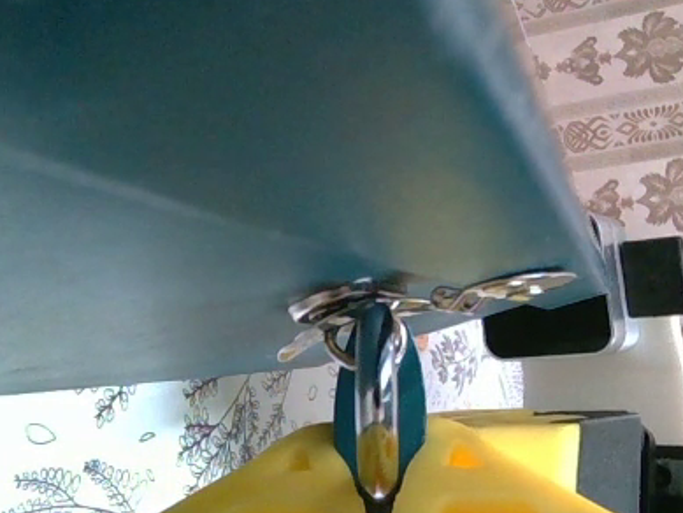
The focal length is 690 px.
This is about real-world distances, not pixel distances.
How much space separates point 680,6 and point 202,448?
0.630 metres

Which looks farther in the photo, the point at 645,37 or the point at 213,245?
the point at 645,37

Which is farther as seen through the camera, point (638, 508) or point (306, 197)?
point (638, 508)

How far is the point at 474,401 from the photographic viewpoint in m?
0.437

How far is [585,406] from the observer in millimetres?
201

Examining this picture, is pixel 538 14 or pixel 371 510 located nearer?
pixel 371 510

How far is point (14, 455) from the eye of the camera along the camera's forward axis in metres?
0.119

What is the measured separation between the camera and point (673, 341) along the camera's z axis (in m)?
0.194

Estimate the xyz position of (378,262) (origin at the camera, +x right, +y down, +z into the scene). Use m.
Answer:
(0.005, 0.001, 0.086)

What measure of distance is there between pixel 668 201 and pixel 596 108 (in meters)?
0.110

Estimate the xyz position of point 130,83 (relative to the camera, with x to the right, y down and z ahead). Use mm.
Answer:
(-13, -11, 43)

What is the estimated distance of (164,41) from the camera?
3.9 cm

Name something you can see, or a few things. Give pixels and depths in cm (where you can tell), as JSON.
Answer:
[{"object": "padlock", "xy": [362, 415], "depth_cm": 8.3}, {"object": "silver hasp", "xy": [436, 299]}]

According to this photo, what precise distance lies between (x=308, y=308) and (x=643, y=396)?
0.449ft

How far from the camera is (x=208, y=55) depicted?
0.041 m

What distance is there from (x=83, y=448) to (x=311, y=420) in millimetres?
100

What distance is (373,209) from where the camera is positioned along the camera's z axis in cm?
7.0

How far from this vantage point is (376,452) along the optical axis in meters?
0.083
